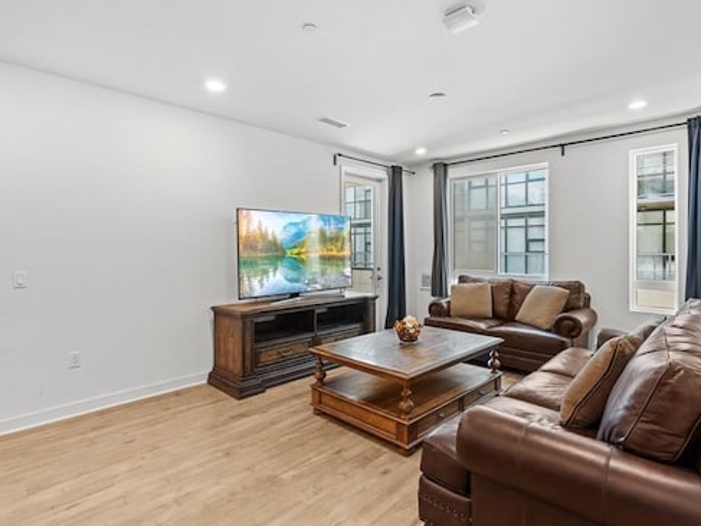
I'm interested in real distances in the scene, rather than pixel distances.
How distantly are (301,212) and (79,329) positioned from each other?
90.9 inches

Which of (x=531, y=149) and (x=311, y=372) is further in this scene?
(x=531, y=149)

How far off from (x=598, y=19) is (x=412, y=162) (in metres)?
3.77

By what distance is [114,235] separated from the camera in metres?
3.34

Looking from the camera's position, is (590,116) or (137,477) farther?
(590,116)

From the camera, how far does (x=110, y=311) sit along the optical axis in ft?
10.9

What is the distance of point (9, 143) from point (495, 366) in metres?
4.01

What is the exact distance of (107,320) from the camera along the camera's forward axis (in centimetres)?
331

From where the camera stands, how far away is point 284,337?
394cm

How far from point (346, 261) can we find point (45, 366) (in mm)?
2873

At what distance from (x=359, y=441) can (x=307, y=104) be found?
2.79 metres

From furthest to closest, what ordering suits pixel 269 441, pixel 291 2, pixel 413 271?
pixel 413 271 > pixel 269 441 > pixel 291 2

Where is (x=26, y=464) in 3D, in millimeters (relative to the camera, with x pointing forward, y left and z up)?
(2476, 1919, -1191)

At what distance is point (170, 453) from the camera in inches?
102

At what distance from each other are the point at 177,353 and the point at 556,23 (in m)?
3.82

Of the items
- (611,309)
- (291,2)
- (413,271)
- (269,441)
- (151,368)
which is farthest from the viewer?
(413,271)

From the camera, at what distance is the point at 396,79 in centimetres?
307

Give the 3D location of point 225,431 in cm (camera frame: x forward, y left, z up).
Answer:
(286, 87, -117)

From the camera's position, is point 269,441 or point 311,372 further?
point 311,372

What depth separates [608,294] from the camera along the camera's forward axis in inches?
171

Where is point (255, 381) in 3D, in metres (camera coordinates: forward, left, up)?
(3.58, 0.83, -1.03)

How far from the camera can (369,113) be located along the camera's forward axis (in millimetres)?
3814

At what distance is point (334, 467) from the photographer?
2.37m
